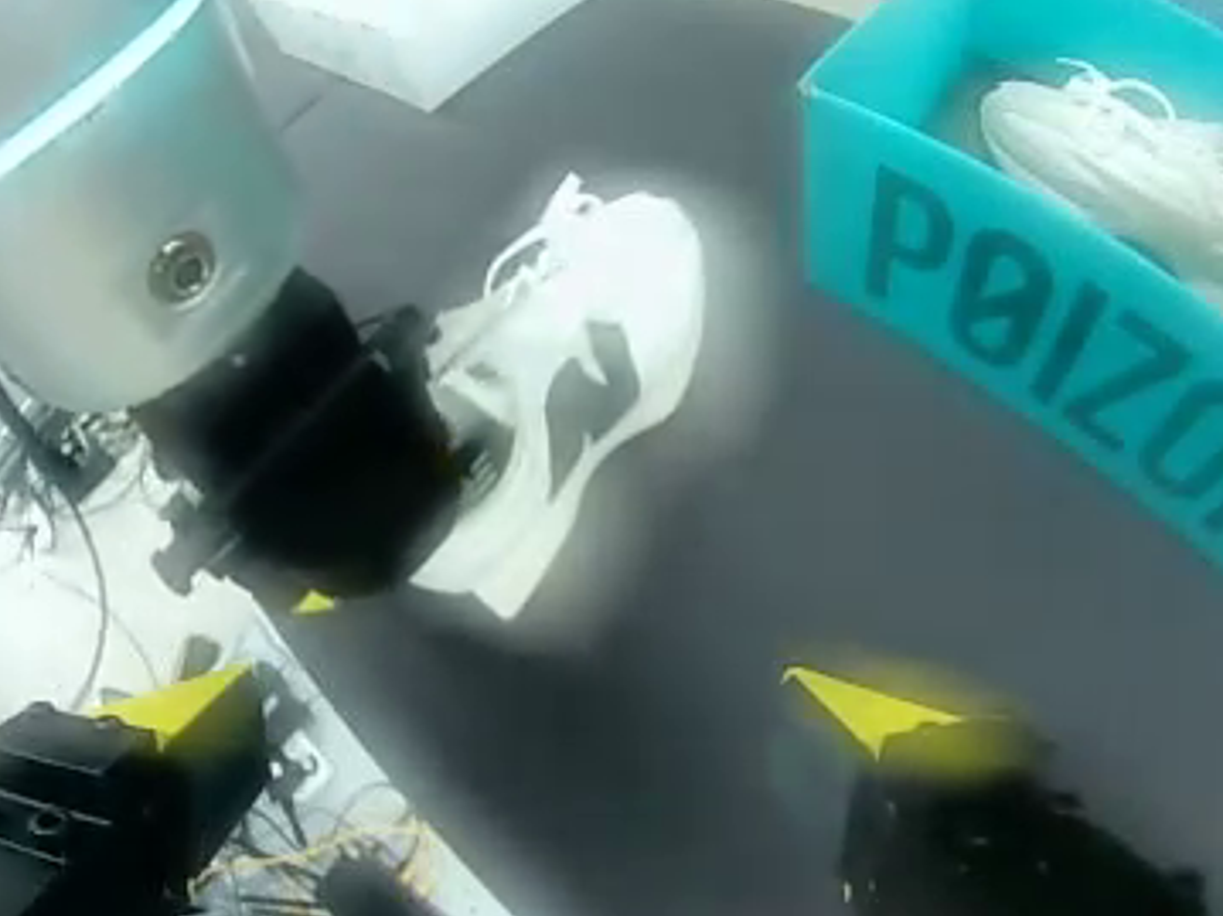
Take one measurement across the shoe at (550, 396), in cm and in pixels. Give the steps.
Actual size ≈ 12.4 cm
Edge pixels: (447, 318), (618, 449)
Size in pixels = √((618 − 447)² + (449 − 318)²) = 215 px
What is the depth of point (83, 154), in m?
0.102
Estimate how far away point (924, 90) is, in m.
0.425
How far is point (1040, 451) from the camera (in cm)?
34.3
